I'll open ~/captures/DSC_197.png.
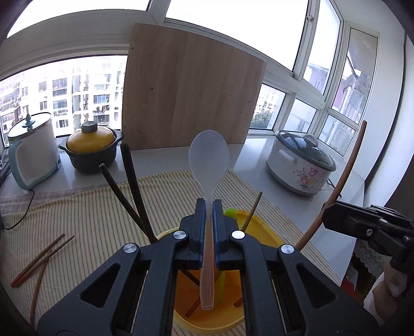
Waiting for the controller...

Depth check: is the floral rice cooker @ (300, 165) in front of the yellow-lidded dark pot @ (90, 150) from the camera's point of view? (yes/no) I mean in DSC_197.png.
No
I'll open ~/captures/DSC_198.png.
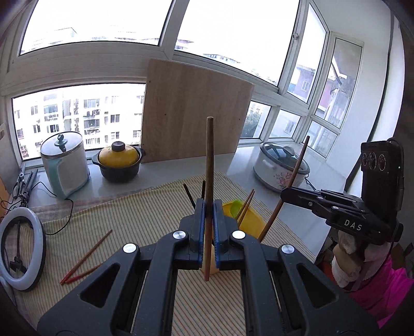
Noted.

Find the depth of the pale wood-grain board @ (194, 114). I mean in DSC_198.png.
The pale wood-grain board @ (194, 114) sits about 65.6 cm away.
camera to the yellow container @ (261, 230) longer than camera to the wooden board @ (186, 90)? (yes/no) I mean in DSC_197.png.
No
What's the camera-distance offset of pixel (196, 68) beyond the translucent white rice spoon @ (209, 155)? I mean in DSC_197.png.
I'd say 31.8 cm.
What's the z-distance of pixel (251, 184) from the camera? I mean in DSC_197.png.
Pixel (251, 184) sits about 49.7 cm away.
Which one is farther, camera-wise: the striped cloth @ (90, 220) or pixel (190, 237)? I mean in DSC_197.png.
The striped cloth @ (90, 220).
